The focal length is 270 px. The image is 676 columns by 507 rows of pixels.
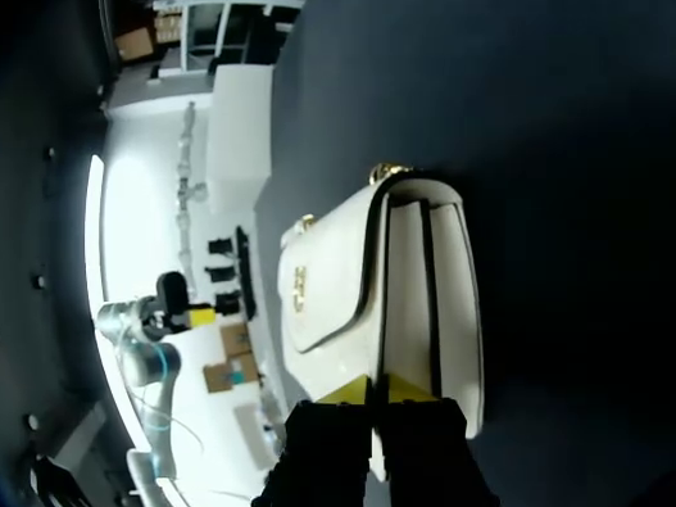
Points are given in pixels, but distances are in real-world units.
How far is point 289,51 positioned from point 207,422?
3.170 m

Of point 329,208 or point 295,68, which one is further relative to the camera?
point 295,68

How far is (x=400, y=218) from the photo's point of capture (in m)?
0.128

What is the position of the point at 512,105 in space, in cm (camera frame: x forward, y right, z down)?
(9.1, 7.5, -6.9)

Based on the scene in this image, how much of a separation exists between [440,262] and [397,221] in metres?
0.029

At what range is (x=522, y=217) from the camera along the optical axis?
97 mm

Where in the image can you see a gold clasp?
[298, 283]

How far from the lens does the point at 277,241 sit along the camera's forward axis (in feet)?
1.748

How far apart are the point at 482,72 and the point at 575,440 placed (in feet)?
0.604

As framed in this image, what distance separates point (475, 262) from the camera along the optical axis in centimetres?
12.3

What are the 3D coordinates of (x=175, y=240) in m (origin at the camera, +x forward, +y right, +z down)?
(2.265, -1.559, -0.145)

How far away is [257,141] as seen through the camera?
1.802 feet

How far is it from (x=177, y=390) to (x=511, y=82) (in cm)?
313.3

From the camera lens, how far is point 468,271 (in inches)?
4.69

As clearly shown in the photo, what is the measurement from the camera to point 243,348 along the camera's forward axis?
2.537 m

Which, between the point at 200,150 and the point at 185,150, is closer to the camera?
the point at 185,150

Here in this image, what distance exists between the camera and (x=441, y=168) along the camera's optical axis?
0.138 m

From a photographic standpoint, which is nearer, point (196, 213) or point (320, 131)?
point (320, 131)

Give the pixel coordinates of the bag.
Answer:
(336, 285)
